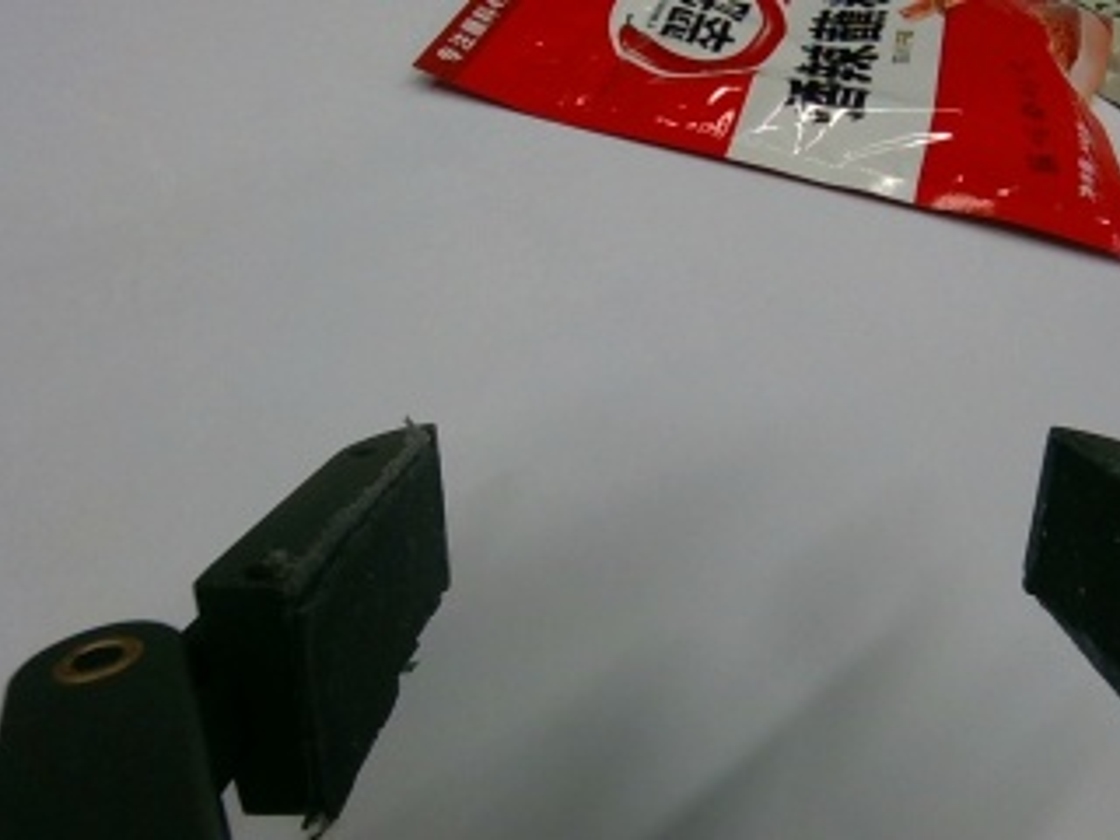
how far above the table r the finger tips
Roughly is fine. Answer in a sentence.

The tips are 4 cm up.

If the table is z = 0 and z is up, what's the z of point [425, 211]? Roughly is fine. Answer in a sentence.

Its height is 0 cm.

